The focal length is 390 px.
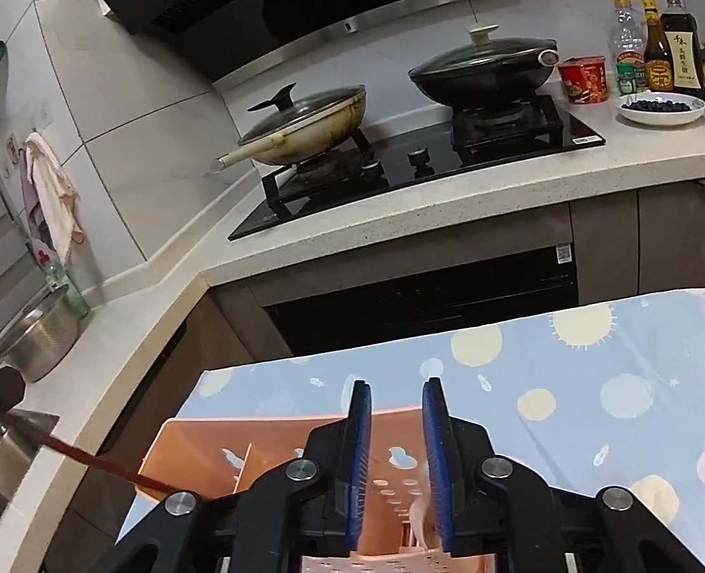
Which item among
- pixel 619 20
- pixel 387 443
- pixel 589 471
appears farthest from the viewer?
pixel 619 20

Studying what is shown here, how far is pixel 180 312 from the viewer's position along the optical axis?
68.1 centimetres

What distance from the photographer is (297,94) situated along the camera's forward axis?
1.076 metres

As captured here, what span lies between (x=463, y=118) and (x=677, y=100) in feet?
1.572

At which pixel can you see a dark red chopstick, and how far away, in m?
(99, 464), 0.178 m

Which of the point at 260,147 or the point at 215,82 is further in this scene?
the point at 215,82

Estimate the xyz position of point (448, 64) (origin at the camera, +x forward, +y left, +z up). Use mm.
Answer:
(651, -171, 423)

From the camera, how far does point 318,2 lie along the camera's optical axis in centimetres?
81.5

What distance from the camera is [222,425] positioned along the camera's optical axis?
0.727ft

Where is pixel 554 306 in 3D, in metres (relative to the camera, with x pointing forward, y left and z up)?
(0.639, -0.359, -0.035)

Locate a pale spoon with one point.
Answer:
[421, 519]

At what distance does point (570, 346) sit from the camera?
32.5 cm

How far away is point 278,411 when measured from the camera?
411mm

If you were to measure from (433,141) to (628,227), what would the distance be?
482mm

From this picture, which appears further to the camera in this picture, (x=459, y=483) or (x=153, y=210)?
(x=153, y=210)

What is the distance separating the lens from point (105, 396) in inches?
19.49

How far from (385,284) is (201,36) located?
2.816ft

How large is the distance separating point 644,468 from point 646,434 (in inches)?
1.18

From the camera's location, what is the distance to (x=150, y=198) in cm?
81.9
